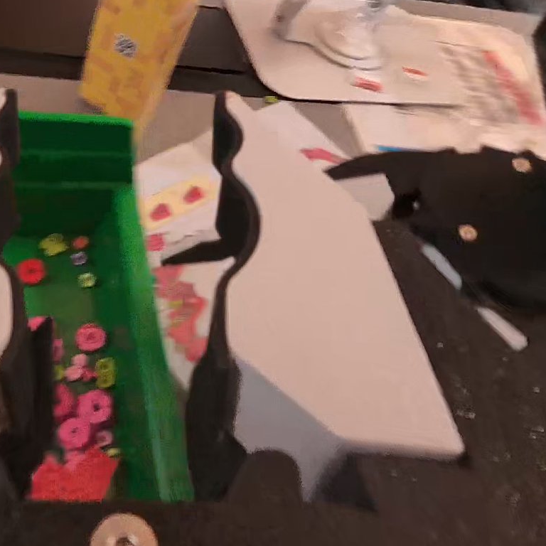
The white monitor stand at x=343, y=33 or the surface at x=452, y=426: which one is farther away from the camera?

The white monitor stand at x=343, y=33

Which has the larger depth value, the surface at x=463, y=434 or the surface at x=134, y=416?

The surface at x=134, y=416

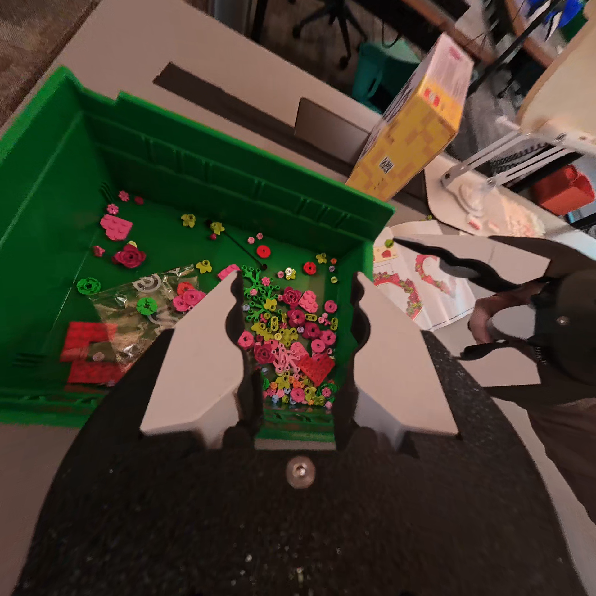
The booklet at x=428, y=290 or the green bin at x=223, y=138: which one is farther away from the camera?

The booklet

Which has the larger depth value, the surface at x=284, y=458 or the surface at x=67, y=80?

The surface at x=67, y=80

